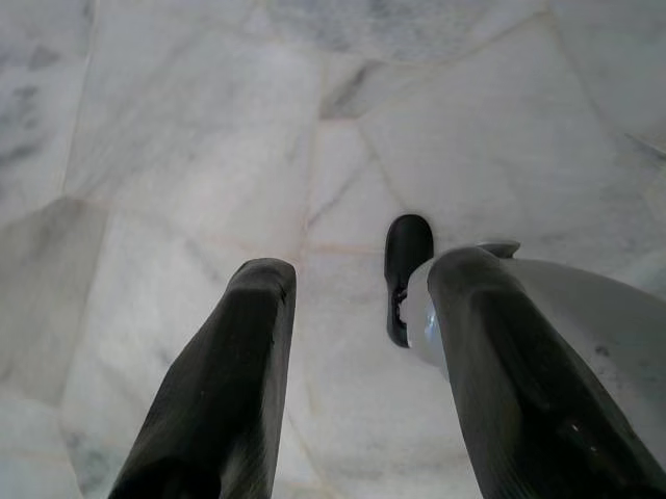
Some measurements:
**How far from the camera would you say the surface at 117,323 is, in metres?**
0.666 metres

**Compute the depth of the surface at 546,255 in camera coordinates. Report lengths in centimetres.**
61.6 centimetres

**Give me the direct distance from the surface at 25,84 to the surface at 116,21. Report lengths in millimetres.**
178 millimetres

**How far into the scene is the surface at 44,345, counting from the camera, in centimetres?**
67.5 centimetres

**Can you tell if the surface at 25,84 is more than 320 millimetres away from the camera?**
Yes

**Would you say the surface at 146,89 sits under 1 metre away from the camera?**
Yes

